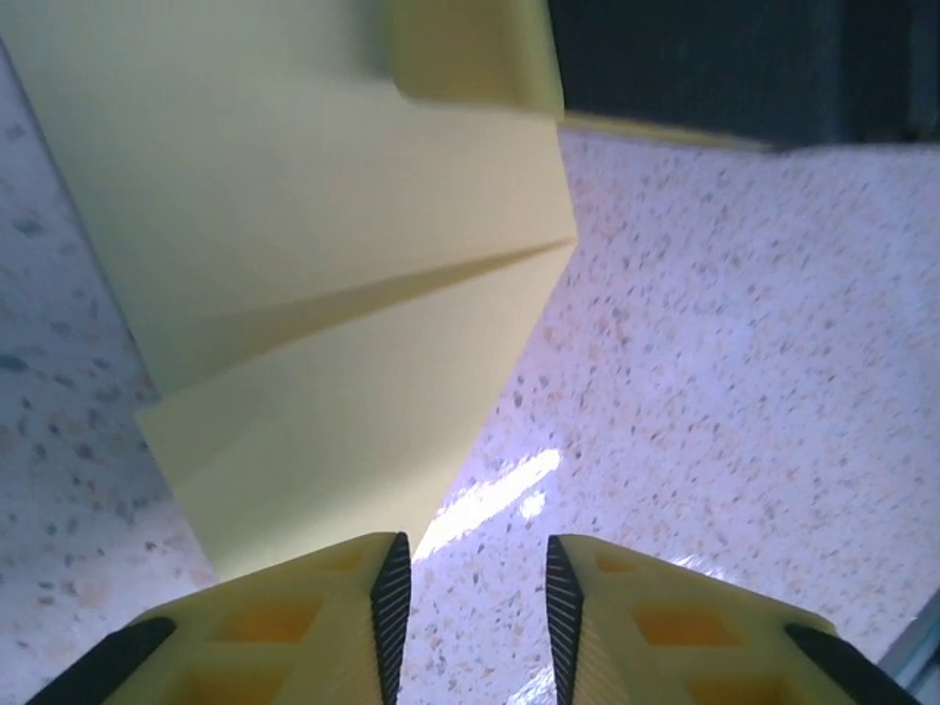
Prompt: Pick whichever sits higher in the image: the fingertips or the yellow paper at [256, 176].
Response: the yellow paper at [256, 176]

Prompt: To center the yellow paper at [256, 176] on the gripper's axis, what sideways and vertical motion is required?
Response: left by 5.1 cm, up by 5.0 cm

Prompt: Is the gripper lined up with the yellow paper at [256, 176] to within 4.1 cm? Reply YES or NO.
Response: NO

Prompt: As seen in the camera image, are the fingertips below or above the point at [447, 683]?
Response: above

